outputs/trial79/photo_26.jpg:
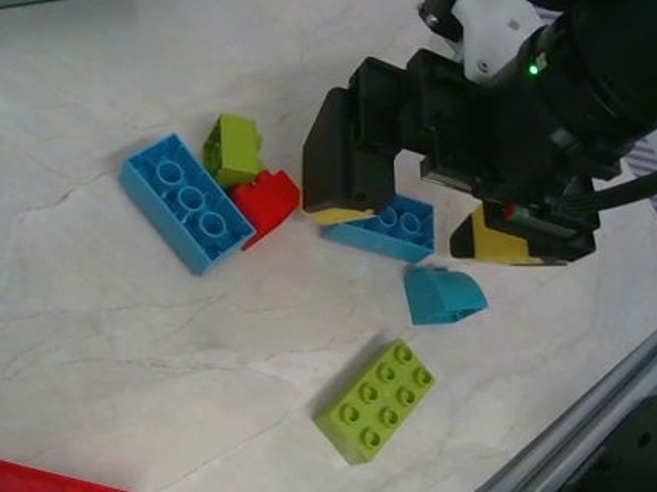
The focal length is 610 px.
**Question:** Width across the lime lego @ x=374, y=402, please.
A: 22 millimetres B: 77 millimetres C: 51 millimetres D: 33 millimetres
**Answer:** D

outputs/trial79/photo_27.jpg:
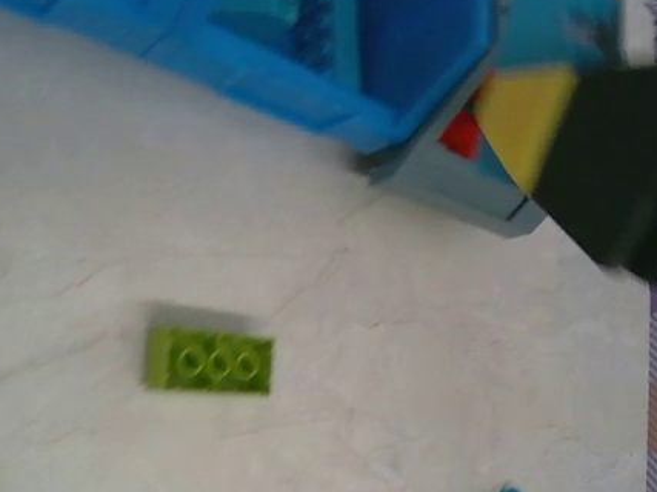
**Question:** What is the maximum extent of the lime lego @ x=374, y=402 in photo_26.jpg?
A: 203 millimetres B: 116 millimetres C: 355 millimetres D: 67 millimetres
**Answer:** D

